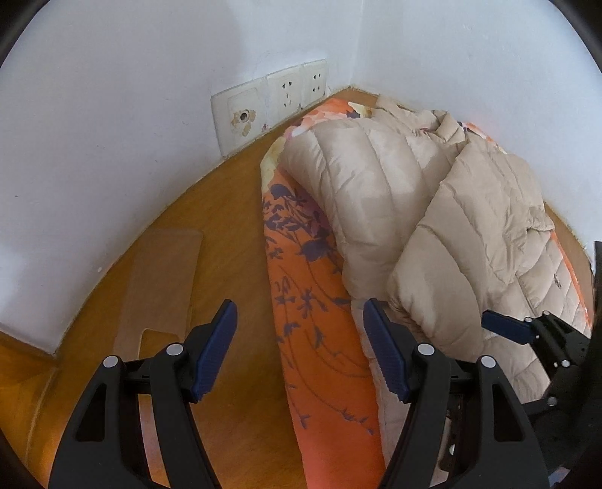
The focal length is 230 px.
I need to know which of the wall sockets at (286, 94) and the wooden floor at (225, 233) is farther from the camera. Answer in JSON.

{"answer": "wall sockets"}

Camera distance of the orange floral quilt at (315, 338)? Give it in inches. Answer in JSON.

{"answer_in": 6.7}

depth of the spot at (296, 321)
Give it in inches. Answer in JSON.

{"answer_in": 6.9}

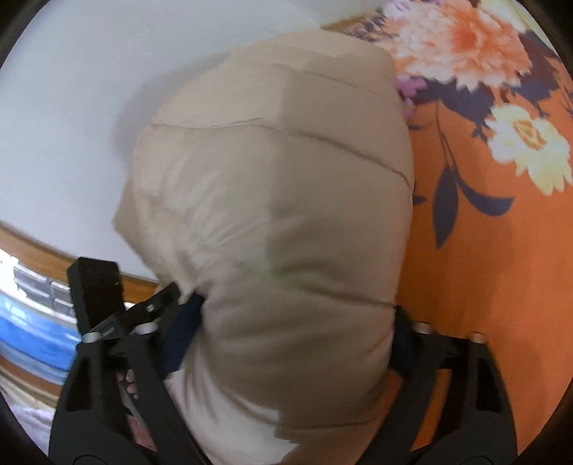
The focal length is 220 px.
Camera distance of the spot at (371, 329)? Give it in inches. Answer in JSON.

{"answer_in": 3.0}

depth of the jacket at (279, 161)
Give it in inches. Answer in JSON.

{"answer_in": 3.6}

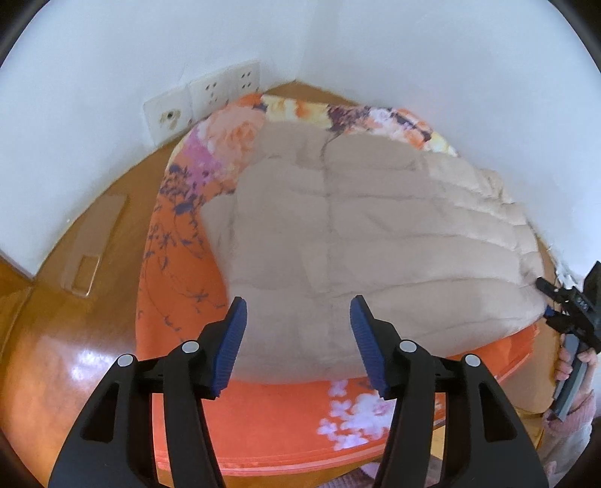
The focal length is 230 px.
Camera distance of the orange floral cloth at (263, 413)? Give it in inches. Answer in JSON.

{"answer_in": 6.8}

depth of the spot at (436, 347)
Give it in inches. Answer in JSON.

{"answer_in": 6.9}

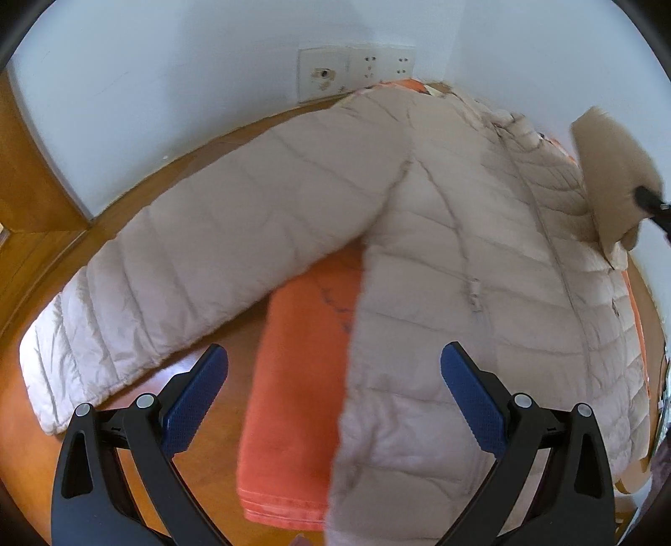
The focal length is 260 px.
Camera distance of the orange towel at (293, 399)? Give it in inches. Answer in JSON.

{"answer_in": 5.8}

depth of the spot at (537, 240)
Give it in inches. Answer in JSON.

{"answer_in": 8.4}

